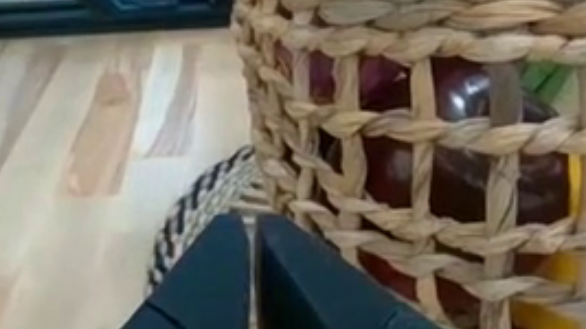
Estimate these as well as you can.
### What's the 3D distance the spot at [339, 316] to the spot at [194, 104]? Tell me briefly.
~19.4 in

### delta depth the spot at [277, 189] vs the spot at [339, 316]? Tell me briefly.
Close to 7.9 in.

### Work out whether the spot at [440, 18] or the spot at [12, 259] is the more distant one. Tell me briefly.
Looks like the spot at [12, 259].

### How far off is the spot at [86, 38] from whoever took this picture? Tell me briefly.
The depth is 27.3 in.

### Can you tell me which is farther away, the spot at [216, 229] or the spot at [194, 104]? Tell me briefly.
I think the spot at [194, 104].

### How far are the spot at [277, 189] and the spot at [440, 18] from each other? Tell me briefly.
I'd say 4.4 in.

